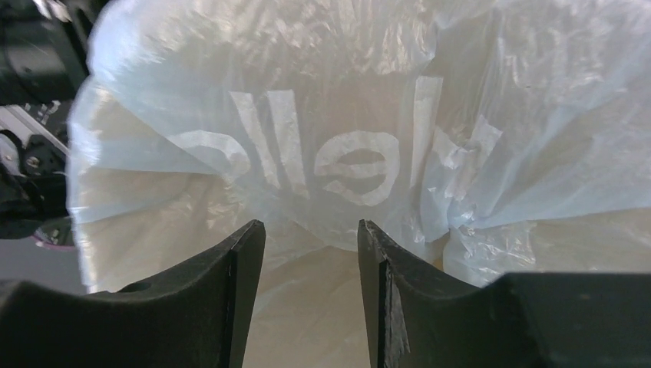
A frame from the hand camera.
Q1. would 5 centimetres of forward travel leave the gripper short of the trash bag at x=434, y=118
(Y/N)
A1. N.

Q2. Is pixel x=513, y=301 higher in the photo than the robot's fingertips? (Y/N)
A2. N.

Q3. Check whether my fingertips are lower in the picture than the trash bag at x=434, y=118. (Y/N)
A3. Y.

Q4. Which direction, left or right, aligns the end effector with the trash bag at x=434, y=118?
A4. Right.

